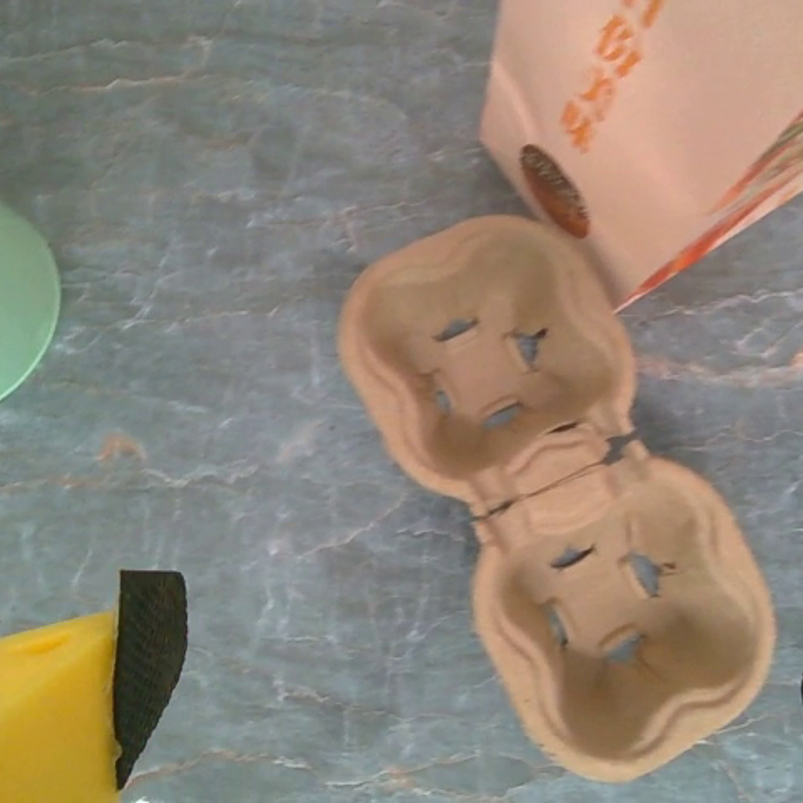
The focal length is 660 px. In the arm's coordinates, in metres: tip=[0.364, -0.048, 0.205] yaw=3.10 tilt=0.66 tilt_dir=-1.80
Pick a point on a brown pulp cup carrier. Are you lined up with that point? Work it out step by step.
Brown pulp cup carrier: at (623, 609)
Where the gripper would land if lowered straight down: (425, 571)
Error right in the picture ≈ 0.086 m
Error up in the picture ≈ -0.017 m
Picture right, in the arm's axes = (cos(yaw), sin(yaw)) = (cos(3.10), sin(3.10)) = (-0.999, 0.042)
Picture up, in the arm's axes = (-sin(yaw), cos(yaw)) = (-0.042, -0.999)
Move = error right · picture right + error up · picture up = 0.086 · (-0.999, 0.042) + (-0.017) · (-0.042, -0.999) = (-0.085, 0.021) m
New position = tip + move = (0.364, -0.048) + (-0.085, 0.021) = (0.279, -0.027) m
Length of the move = √((-0.085)² + 0.021²) = 0.088 m
Lined up (within 0.02 m)? 0.088 ≥ 0.02, so no
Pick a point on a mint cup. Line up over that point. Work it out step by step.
Mint cup: at (2, 266)
Where the gripper would land if lowered straight down: (425, 571)
Error right in the picture ≈ -0.166 m
Error up in the picture ≈ 0.119 m
Picture right, in the arm's axes = (cos(yaw), sin(yaw)) = (cos(3.10), sin(3.10)) = (-0.999, 0.042)
Picture up, in the arm's axes = (-sin(yaw), cos(yaw)) = (-0.042, -0.999)
Move = error right · picture right + error up · picture up = -0.166 · (-0.999, 0.042) + 0.119 · (-0.042, -0.999) = (0.161, -0.126) m
New position = tip + move = (0.364, -0.048) + (0.161, -0.126) = (0.525, -0.174) m
Length of the move = √(0.161² + (-0.126)²) = 0.204 m
Lined up before the move (within 0.02 m)? 0.204 ≥ 0.02, so no
